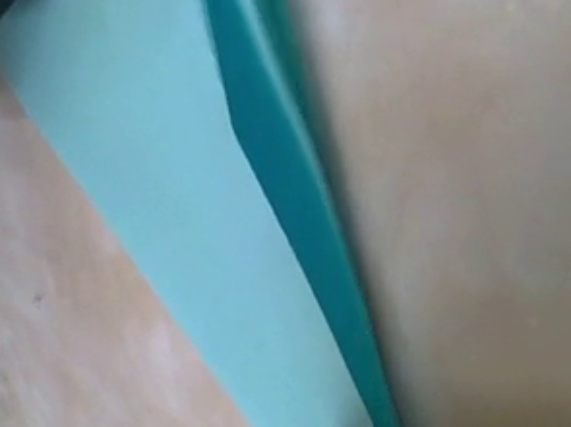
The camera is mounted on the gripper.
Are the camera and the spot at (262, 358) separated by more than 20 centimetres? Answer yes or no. No.
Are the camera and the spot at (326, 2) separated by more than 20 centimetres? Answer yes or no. No.
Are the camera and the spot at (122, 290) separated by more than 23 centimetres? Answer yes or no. No.
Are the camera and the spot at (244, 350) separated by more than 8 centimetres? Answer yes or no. Yes.
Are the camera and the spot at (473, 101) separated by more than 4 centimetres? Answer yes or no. Yes.
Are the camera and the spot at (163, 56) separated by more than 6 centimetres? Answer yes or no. Yes.
